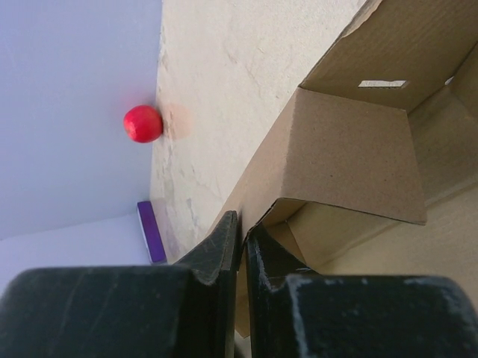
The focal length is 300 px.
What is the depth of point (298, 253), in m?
0.272
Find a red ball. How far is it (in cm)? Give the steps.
Pixel: (143, 121)
Edge pixels: (126, 132), (160, 115)
Span in pixels = sqrt((160 - 126)^2 + (132 - 115)^2) = 38 px
True span ≈ 7.5 cm
Distance = focal length * true span / span in pixels = 300 * 7.5 / 38 = 59.2 cm
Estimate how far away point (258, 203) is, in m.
0.115
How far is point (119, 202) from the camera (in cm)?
85.5
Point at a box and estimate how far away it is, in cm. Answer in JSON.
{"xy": [369, 153], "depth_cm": 10.2}
